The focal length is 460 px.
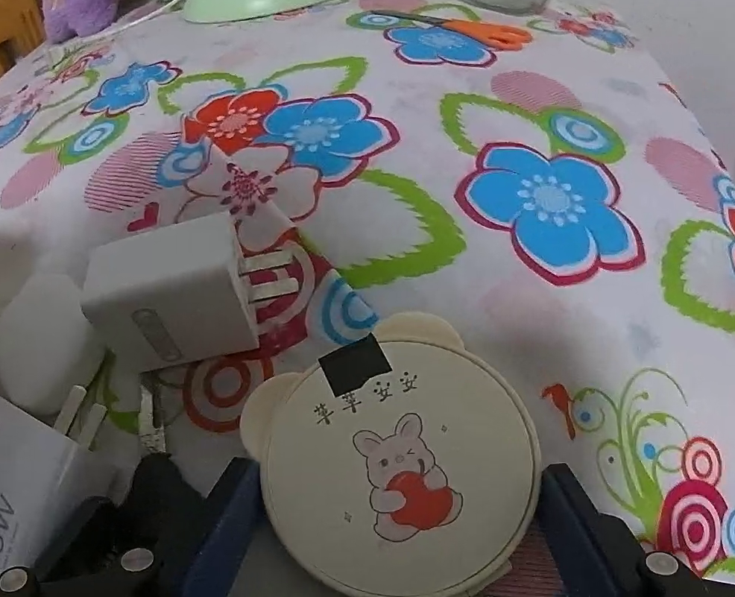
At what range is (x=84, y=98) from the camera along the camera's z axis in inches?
10.88

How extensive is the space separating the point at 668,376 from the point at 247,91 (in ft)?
0.83

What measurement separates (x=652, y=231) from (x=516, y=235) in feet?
0.22

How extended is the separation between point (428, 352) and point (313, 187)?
93 mm

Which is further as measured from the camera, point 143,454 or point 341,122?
point 341,122

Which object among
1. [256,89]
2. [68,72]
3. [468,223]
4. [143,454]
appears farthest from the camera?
[68,72]

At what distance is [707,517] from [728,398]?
0.151 feet

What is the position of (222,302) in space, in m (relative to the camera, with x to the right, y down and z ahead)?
(-0.039, 0.001, 0.120)

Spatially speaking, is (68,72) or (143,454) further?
(68,72)

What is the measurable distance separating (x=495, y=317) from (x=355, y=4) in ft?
1.08

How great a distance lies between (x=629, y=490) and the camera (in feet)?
0.35

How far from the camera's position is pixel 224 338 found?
0.13 meters

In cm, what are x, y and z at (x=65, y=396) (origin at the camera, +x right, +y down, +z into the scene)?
(-9.9, 2.9, 12.5)

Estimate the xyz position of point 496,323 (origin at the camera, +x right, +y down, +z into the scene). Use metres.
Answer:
(0.041, 0.008, 0.143)

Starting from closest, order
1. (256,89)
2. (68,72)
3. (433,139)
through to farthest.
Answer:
1. (433,139)
2. (256,89)
3. (68,72)

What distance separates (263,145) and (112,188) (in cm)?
7.9

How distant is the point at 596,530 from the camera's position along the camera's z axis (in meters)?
0.08

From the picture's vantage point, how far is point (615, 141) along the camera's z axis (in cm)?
20.8

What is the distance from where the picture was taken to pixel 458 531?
9.8 centimetres

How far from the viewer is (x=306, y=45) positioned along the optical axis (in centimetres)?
28.1

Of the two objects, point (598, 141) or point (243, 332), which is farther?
point (598, 141)

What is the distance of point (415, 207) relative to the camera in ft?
0.58

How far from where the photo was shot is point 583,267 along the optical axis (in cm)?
15.6
